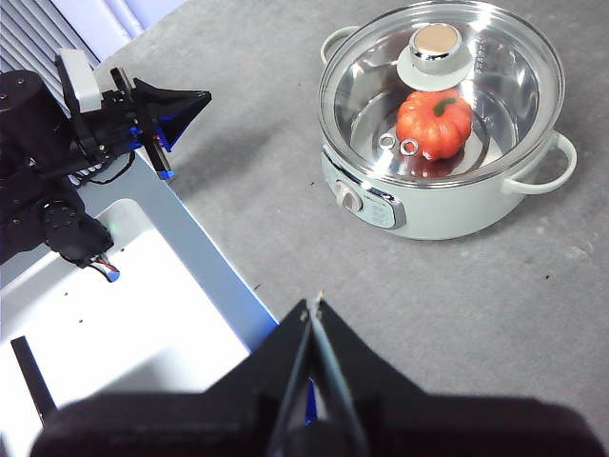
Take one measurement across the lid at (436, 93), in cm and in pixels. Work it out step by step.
True size ≈ 23.9 cm
Edges: (319, 93), (562, 93)
Size in the image = 562 − 319 = 243 px
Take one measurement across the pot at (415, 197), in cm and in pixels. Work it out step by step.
True size ≈ 22.8 cm
Edges: (322, 138), (562, 100)
Size in the image = √((562 − 322)² + (138 − 100)²) = 243 px
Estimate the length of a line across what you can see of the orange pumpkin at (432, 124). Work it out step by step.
True size ≈ 7.8 cm
Edges: (395, 128), (470, 122)
Size in the image = √((470 − 395)² + (128 − 122)²) = 75 px
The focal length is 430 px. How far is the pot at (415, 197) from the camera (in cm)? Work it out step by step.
Distance from the camera = focal length × true size / size in the image = 430 × 22.8 / 243 = 40.3 cm
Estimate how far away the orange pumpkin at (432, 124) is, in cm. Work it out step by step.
Distance from the camera = focal length × true size / size in the image = 430 × 7.8 / 75 = 44.7 cm
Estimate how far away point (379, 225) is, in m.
0.469
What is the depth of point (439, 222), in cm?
44.2
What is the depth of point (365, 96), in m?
0.537
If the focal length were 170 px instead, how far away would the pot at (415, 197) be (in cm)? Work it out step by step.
Distance from the camera = focal length × true size / size in the image = 170 × 22.8 / 243 = 16.0 cm
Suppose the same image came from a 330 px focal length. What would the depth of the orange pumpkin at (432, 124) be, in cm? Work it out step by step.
Distance from the camera = focal length × true size / size in the image = 330 × 7.8 / 75 = 34.3 cm
